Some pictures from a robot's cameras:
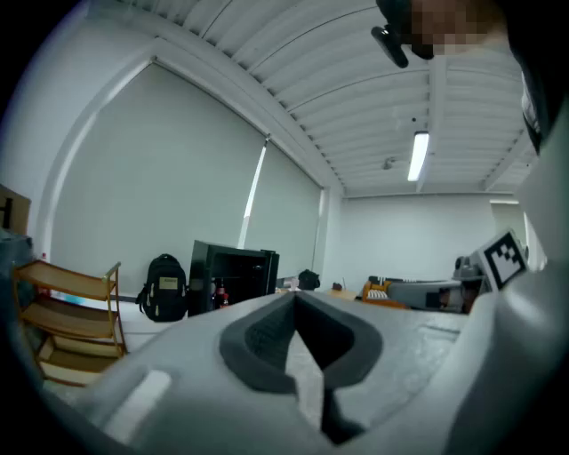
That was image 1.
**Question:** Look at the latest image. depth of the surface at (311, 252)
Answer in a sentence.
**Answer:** The surface at (311, 252) appears at a camera distance of 2.73 metres.

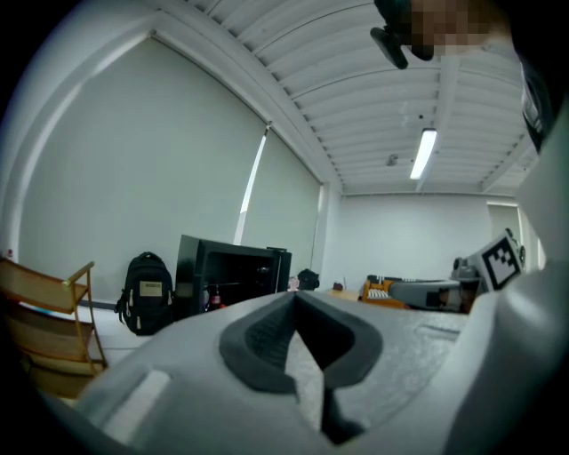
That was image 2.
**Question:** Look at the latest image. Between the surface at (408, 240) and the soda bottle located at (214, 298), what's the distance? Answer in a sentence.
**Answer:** The segment joining the surface at (408, 240) and the soda bottle located at (214, 298) has a length of 3.79 metres.

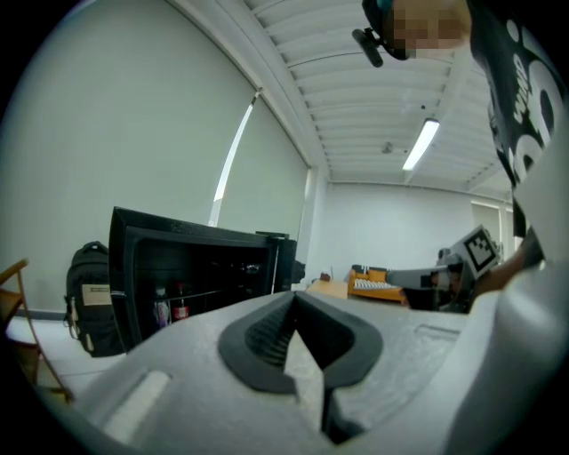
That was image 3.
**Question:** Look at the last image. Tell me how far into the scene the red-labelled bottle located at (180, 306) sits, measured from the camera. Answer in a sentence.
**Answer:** From where the picture was taken, the red-labelled bottle located at (180, 306) is about 0.35 metres away.

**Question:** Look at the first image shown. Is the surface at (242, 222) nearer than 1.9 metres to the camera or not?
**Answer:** Yep.

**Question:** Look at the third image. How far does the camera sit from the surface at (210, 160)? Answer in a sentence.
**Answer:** The surface at (210, 160) appears at a camera distance of 0.85 metres.

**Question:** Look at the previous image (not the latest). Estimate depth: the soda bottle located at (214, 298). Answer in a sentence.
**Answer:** From where the picture was taken, the soda bottle located at (214, 298) is about 0.60 metres away.

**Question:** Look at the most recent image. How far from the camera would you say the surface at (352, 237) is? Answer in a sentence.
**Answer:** The surface at (352, 237) appears at a camera distance of 3.16 metres.

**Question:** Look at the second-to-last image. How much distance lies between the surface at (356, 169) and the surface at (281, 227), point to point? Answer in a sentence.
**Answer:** The actual distance between the surface at (356, 169) and the surface at (281, 227) is close to 2.21 metres.

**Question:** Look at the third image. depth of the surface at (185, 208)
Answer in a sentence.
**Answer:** The distance between the lens and the surface at (185, 208) is 0.74 metres.

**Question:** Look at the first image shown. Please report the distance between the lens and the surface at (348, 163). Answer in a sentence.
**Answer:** The depth of the surface at (348, 163) is 2.53 metres.

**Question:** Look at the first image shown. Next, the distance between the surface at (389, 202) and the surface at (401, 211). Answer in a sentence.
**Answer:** A straight line from the surface at (389, 202) to the surface at (401, 211) would be 0.38 metres long.

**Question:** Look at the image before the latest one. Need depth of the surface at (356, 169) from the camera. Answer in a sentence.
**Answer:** The surface at (356, 169) appears at a camera distance of 2.70 metres.

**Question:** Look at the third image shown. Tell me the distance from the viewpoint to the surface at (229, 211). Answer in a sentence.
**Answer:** In camera coordinates, the surface at (229, 211) has a depth of 1.08 metres.

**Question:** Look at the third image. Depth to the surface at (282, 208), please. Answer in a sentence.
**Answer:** The estimated depth of the surface at (282, 208) from the camera is 1.88 metres.

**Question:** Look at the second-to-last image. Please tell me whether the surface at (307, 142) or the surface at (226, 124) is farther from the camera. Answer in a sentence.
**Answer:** Checking the surface at (307, 142) against the surface at (226, 124), the farther from the camera turns out to be the surface at (307, 142).

